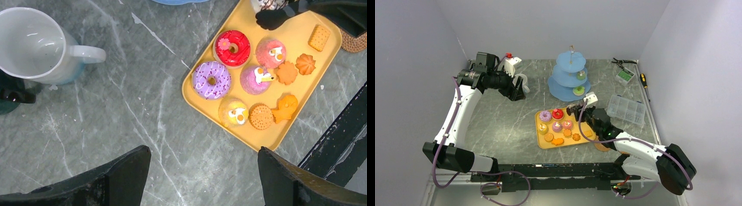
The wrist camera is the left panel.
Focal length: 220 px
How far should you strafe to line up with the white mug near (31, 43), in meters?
Left by 0.268 meters.
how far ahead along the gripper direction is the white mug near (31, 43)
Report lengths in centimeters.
21.8 centimeters.
